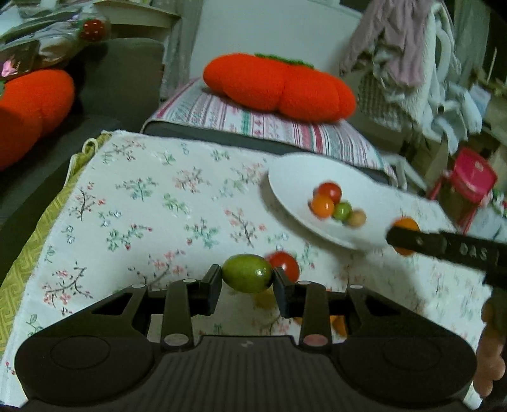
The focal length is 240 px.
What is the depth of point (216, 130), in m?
0.395
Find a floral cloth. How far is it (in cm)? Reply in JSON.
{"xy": [154, 210], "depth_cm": 26.4}
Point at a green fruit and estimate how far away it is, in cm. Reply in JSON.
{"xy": [247, 273], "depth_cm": 13.5}
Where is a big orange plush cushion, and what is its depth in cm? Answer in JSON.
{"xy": [303, 93], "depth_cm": 38.7}
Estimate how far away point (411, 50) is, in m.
0.631
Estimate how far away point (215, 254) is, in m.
0.239
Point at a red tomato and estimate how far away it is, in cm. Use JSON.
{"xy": [279, 259], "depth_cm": 21.7}
